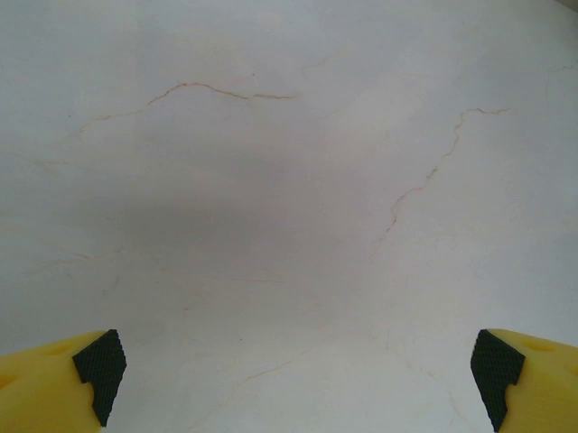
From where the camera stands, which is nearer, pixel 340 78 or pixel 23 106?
pixel 23 106

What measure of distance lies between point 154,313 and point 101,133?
9.5 cm

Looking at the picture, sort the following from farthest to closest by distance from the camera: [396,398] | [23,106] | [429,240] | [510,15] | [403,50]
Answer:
[510,15] → [403,50] → [429,240] → [396,398] → [23,106]

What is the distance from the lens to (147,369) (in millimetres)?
156

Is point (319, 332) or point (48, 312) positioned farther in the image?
point (319, 332)

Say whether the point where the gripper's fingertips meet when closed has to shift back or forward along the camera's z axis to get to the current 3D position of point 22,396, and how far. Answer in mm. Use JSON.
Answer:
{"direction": "back", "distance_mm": 29}

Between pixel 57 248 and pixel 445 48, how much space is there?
1.129 feet

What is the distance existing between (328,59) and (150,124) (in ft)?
0.464

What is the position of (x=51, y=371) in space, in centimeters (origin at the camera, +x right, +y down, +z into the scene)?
(-4.8, 3.2, 7.1)

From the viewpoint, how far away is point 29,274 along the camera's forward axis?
0.150m

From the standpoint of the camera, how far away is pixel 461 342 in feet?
0.744

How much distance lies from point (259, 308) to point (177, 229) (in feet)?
0.192

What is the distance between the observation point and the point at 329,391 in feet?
0.604

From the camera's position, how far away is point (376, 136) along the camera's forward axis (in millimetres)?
255

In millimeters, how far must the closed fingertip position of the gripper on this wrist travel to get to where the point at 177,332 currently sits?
92

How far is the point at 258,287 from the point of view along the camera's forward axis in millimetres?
187

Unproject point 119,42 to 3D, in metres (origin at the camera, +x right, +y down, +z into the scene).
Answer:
(-0.097, -0.099, 0.200)

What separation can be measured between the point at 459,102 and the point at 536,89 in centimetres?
13.0

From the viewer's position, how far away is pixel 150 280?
6.61 inches

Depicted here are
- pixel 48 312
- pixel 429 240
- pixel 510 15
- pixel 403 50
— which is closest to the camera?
pixel 48 312

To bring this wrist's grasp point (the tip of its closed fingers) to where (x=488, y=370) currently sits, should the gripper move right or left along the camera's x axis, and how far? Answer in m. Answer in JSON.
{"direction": "right", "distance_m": 0.047}

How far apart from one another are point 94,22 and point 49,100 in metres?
0.057

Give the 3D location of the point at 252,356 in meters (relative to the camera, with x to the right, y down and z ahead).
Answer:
(-0.018, 0.070, 0.175)

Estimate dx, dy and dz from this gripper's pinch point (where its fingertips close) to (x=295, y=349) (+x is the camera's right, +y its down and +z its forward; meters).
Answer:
(0.002, 0.035, 0.091)

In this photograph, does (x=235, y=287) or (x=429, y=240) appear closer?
(x=235, y=287)

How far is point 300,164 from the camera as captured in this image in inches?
8.73

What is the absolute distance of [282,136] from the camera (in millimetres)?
223
